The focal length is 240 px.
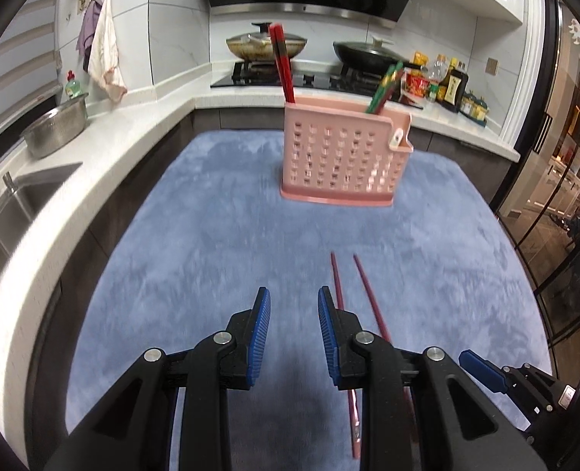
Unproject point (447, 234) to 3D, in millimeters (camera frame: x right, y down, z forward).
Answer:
(259, 0, 326)

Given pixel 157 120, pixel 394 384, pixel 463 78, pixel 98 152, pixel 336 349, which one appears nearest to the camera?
pixel 394 384

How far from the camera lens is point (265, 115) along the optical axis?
2.124 ft

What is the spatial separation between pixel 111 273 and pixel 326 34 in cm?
125.9

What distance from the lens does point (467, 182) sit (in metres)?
0.45

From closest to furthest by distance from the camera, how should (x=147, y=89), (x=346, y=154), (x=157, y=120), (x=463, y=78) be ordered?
(x=346, y=154)
(x=157, y=120)
(x=147, y=89)
(x=463, y=78)

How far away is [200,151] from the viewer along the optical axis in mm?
444

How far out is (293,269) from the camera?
0.27 meters

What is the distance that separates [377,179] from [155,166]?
0.47 m

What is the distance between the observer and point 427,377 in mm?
57

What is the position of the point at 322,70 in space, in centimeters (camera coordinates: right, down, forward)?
(15.7, -82.5, 96.2)

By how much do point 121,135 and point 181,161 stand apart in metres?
0.19

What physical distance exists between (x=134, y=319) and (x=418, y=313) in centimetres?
33.0

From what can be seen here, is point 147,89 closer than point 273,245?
No

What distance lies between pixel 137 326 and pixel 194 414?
0.735 ft

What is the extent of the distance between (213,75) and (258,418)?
1.16 m

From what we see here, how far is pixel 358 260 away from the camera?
287mm

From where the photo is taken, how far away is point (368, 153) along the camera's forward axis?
0.966 ft

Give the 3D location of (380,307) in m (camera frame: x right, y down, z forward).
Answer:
(0.102, 0.082, 0.244)

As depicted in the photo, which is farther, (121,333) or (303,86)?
(303,86)

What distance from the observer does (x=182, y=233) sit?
29.9 cm

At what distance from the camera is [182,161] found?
415mm

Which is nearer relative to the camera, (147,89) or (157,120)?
(157,120)
